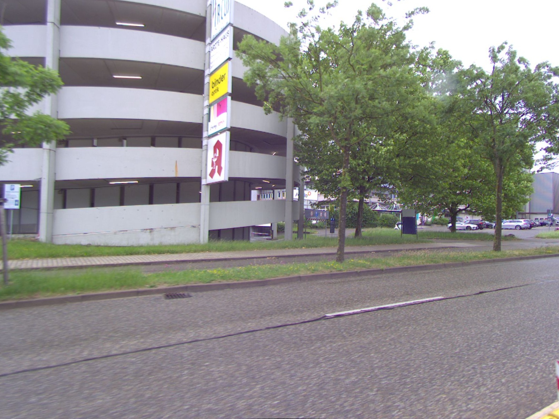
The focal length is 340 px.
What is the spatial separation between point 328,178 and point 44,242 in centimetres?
1559

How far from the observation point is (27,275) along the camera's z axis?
6948mm

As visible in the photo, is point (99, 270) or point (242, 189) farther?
point (242, 189)

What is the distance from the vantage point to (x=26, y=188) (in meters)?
21.5

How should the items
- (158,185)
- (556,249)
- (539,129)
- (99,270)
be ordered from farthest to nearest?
(158,185) > (556,249) > (539,129) > (99,270)

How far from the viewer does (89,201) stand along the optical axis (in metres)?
21.1

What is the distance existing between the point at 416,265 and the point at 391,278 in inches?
116

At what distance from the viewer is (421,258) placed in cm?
1207

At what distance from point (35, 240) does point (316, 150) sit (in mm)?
15681

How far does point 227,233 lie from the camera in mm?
25945

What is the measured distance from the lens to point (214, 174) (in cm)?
1753

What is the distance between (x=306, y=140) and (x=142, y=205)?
13709 mm

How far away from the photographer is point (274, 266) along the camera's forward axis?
9.76 meters

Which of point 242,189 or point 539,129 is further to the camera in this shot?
point 242,189

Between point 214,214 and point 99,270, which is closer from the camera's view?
point 99,270

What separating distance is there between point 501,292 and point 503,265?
5.30 metres

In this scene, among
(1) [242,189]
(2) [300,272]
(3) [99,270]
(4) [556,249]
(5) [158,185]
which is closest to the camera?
(3) [99,270]

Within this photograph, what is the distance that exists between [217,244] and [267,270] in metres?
8.31

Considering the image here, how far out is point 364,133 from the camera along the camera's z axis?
1146 centimetres

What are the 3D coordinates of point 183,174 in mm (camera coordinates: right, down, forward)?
(-5172, -1824, 18608)

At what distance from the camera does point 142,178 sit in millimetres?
20103

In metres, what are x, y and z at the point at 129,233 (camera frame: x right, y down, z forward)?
(-7.54, 1.17, 17.40)

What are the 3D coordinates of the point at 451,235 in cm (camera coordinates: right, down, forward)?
(1500, 215, 2972)
